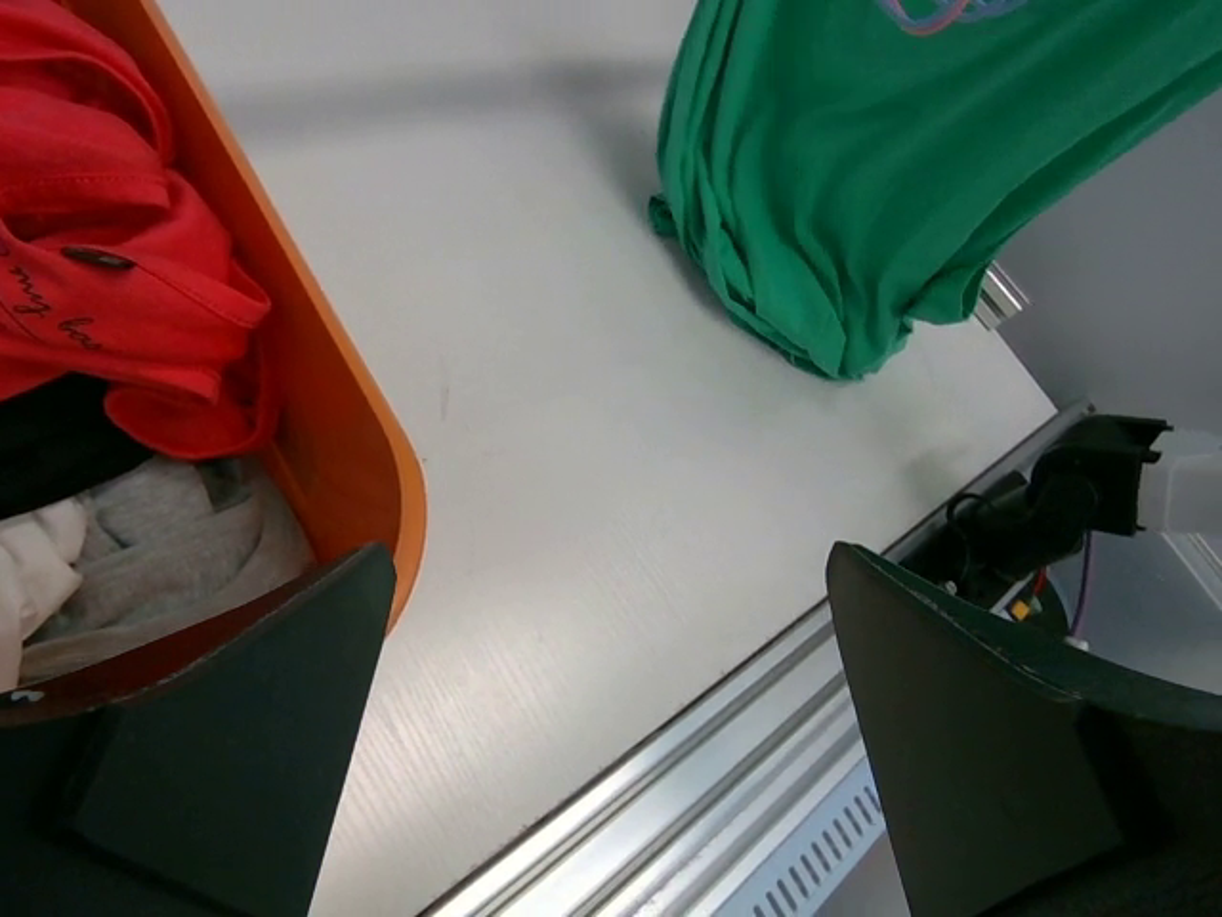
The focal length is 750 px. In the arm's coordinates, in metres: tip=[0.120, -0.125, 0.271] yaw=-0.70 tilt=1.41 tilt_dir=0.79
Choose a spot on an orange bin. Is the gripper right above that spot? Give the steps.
Orange bin: at (340, 459)
Where the gripper would land: (387, 747)
Gap right in the image ≈ -0.049 m
Gap up in the image ≈ 0.086 m
Image right, in the arm's axes = (cos(yaw), sin(yaw)) = (cos(-0.70), sin(-0.70)) = (0.765, -0.644)
Image up, in the arm's axes = (-sin(yaw), cos(yaw)) = (0.644, 0.765)
Move = gap right × image right + gap up × image up = -0.049 × (0.765, -0.644) + 0.086 × (0.644, 0.765) = (0.018, 0.097) m
Target = tip + move = (0.120, -0.125) + (0.018, 0.097) = (0.138, -0.028) m
Length of the move = √(0.018² + 0.097²) = 0.099 m
Lined up (within 0.02 m)? 0.099 ≥ 0.02, so no
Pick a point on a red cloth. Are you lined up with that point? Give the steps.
Red cloth: at (125, 287)
Where the gripper would land: (387, 747)
Gap right in the image ≈ -0.121 m
Gap up in the image ≈ 0.101 m
Image right, in the arm's axes = (cos(yaw), sin(yaw)) = (cos(-0.70), sin(-0.70)) = (0.765, -0.644)
Image up, in the arm's axes = (-sin(yaw), cos(yaw)) = (0.644, 0.765)
Move = gap right × image right + gap up × image up = -0.121 × (0.765, -0.644) + 0.101 × (0.644, 0.765) = (-0.028, 0.155) m
Target = tip + move = (0.120, -0.125) + (-0.028, 0.155) = (0.092, 0.030) m
Length of the move = √((-0.028)² + 0.155²) = 0.158 m
Lined up (within 0.02 m)? 0.158 ≥ 0.02, so no
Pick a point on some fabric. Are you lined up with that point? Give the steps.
Fabric: at (62, 447)
Where the gripper would land: (387, 747)
Gap right in the image ≈ -0.138 m
Gap up in the image ≈ 0.071 m
Image right, in the arm's axes = (cos(yaw), sin(yaw)) = (cos(-0.70), sin(-0.70)) = (0.765, -0.644)
Image up, in the arm's axes = (-sin(yaw), cos(yaw)) = (0.644, 0.765)
Move = gap right × image right + gap up × image up = -0.138 × (0.765, -0.644) + 0.071 × (0.644, 0.765) = (-0.060, 0.143) m
Target = tip + move = (0.120, -0.125) + (-0.060, 0.143) = (0.060, 0.018) m
Length of the move = √((-0.060)² + 0.143²) = 0.155 m
Lined up (within 0.02 m)? 0.155 ≥ 0.02, so no
